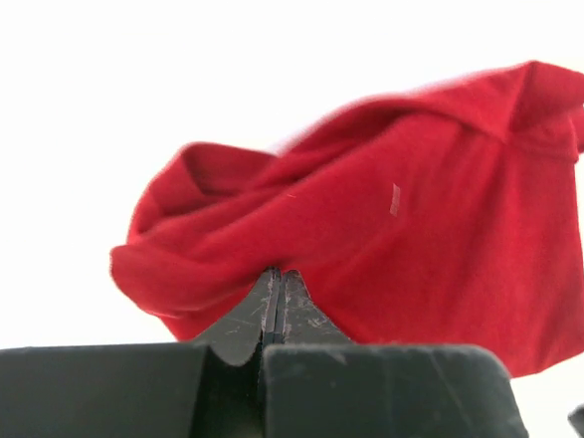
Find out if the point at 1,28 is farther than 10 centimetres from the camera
Yep.

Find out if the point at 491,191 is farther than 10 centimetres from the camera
Yep.

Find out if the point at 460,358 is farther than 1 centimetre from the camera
Yep.

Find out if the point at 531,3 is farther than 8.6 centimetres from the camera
Yep.

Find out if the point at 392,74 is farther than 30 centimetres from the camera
Nope.

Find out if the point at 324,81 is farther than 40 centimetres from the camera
Nope.

